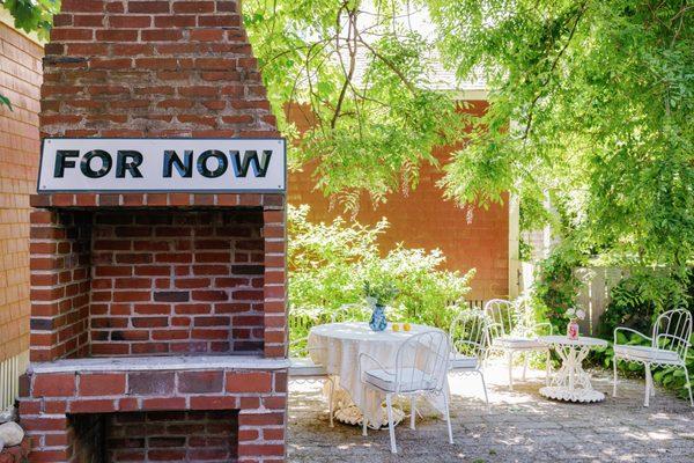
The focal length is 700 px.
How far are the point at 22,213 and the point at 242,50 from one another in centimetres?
316

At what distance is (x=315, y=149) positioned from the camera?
680cm

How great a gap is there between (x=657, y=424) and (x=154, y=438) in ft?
14.1

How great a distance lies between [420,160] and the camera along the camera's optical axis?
32.8ft

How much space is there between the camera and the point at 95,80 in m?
3.85

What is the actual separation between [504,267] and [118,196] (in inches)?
298

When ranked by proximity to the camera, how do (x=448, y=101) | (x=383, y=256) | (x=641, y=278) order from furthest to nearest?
(x=383, y=256), (x=448, y=101), (x=641, y=278)

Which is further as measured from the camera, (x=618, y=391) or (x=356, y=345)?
(x=618, y=391)

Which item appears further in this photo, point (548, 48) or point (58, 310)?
point (548, 48)

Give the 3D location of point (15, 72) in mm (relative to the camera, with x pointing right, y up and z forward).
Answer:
(-2750, 1320, 5816)

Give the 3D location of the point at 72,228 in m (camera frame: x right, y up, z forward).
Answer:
(-1.58, 0.02, 4.02)

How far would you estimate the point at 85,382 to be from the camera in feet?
12.3

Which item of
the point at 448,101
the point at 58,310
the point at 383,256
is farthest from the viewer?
the point at 383,256

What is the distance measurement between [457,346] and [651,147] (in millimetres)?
4579

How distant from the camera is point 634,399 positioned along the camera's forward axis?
7.03m

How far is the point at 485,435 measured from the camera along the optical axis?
223 inches

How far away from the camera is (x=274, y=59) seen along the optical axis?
6.95 meters

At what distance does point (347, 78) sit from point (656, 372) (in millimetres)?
4850

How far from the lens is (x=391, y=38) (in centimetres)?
721

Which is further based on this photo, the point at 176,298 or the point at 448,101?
the point at 448,101

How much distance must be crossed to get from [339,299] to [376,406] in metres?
2.75

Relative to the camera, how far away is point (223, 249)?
432 cm

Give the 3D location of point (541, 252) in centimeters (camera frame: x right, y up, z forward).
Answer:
(298, -33, 1070)
